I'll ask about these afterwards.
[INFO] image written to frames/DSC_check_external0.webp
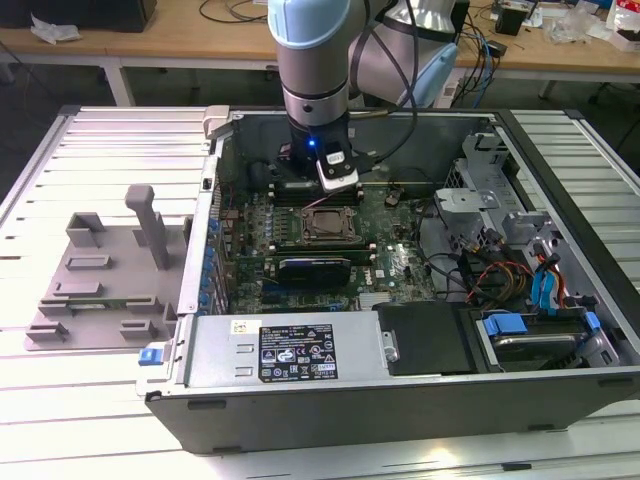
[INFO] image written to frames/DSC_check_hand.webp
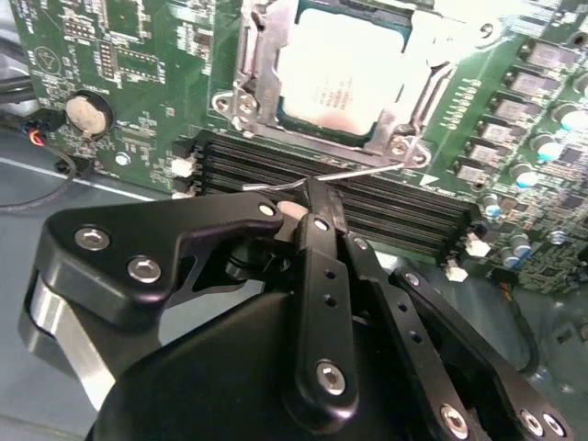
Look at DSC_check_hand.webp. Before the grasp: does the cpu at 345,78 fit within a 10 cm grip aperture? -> Yep
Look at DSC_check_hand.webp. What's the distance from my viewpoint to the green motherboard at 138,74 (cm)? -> 16.7
